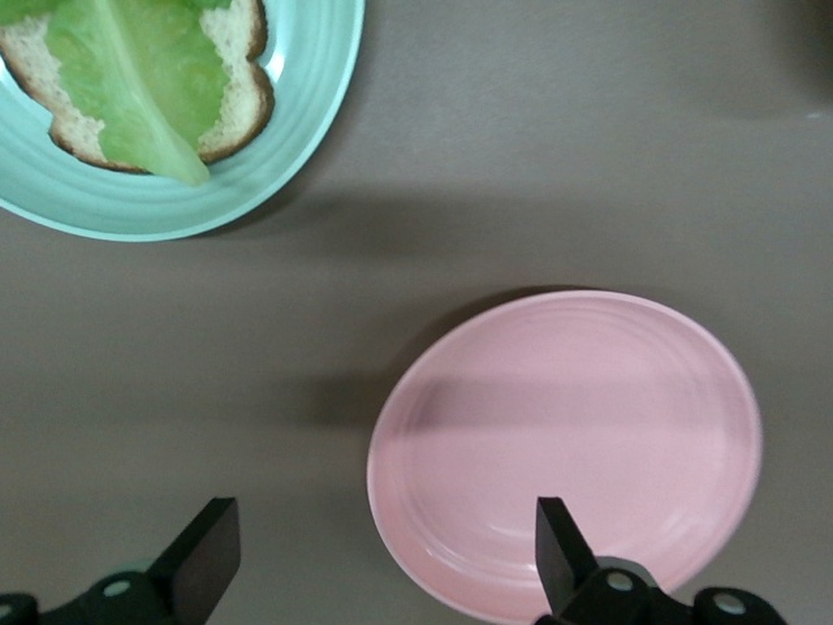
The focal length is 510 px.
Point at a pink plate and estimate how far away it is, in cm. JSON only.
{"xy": [596, 400], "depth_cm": 26.6}
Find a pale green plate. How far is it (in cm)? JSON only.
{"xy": [70, 195], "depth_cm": 21.6}
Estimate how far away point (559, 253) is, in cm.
24.4
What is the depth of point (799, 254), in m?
0.247
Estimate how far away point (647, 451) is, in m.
0.275
